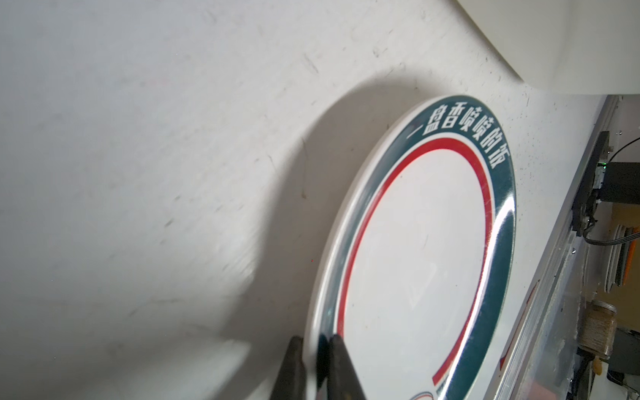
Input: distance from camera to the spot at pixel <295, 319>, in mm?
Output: 97 mm
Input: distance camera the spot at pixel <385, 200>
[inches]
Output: 4.2 in
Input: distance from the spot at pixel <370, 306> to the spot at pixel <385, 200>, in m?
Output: 0.044 m
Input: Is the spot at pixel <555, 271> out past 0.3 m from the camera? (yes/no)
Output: yes
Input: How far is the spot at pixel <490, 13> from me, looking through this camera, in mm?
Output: 120 mm
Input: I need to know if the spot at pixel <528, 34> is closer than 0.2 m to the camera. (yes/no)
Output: yes
